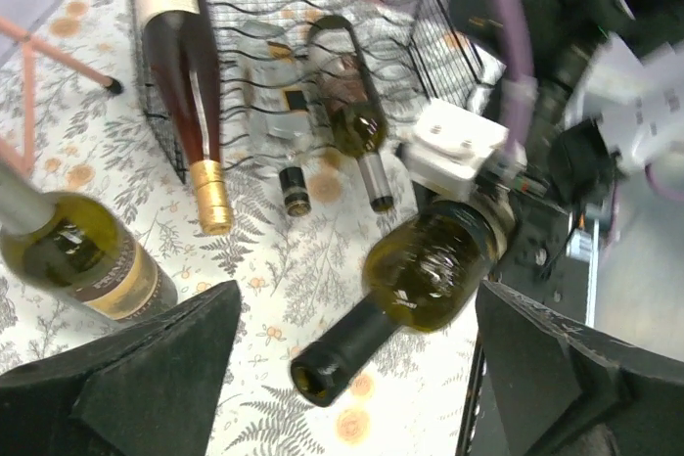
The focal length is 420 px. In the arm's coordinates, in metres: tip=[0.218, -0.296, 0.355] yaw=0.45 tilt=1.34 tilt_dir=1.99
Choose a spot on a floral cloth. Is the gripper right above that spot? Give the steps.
Floral cloth: at (388, 426)
Where the gripper would land: (341, 339)
Error right in the picture ≈ 0.073 m
Error up in the picture ≈ -0.030 m
Picture right, in the arm's axes = (cos(yaw), sin(yaw)) = (cos(0.45), sin(0.45)) = (0.900, 0.435)
Picture up, in the arm's axes = (-sin(yaw), cos(yaw)) = (-0.435, 0.900)
Move = error right × picture right + error up × picture up = 0.073 × (0.900, 0.435) + (-0.030) × (-0.435, 0.900) = (0.079, 0.005) m
Target = tip + move = (0.218, -0.296) + (0.079, 0.005) = (0.297, -0.291) m
Distance to move = √(0.079² + 0.005²) = 0.079 m
Lined up (within 0.02 m)? 0.079 ≥ 0.02, so no
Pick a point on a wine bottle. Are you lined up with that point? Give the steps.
Wine bottle: at (357, 119)
Where the gripper would land: (341, 339)
Error right in the picture ≈ 0.027 m
Error up in the picture ≈ 0.309 m
Picture right, in the arm's axes = (cos(yaw), sin(yaw)) = (cos(0.45), sin(0.45)) = (0.900, 0.435)
Picture up, in the arm's axes = (-sin(yaw), cos(yaw)) = (-0.435, 0.900)
Move = error right × picture right + error up × picture up = 0.027 × (0.900, 0.435) + 0.309 × (-0.435, 0.900) = (-0.110, 0.290) m
Target = tip + move = (0.218, -0.296) + (-0.110, 0.290) = (0.108, -0.006) m
Distance to move = √((-0.110)² + 0.290²) = 0.310 m
Lined up (within 0.02 m)? 0.310 ≥ 0.02, so no
